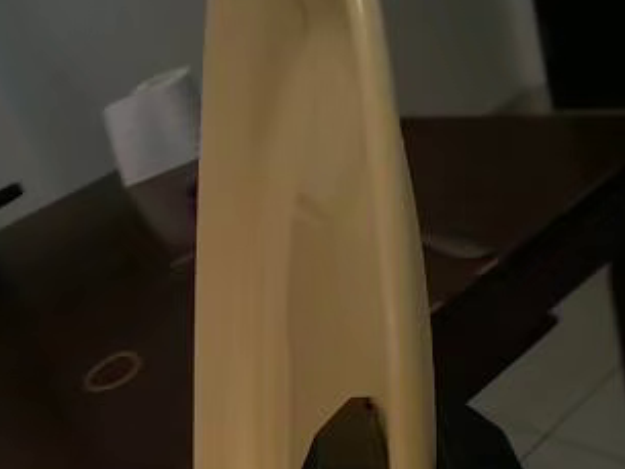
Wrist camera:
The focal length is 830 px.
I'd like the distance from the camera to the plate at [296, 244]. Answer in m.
~0.178 m

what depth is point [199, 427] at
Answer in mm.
~227 mm

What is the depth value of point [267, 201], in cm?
~19.8 cm

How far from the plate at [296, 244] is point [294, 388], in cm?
~3.2 cm

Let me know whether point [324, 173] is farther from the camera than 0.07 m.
yes

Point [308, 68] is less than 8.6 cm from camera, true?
no

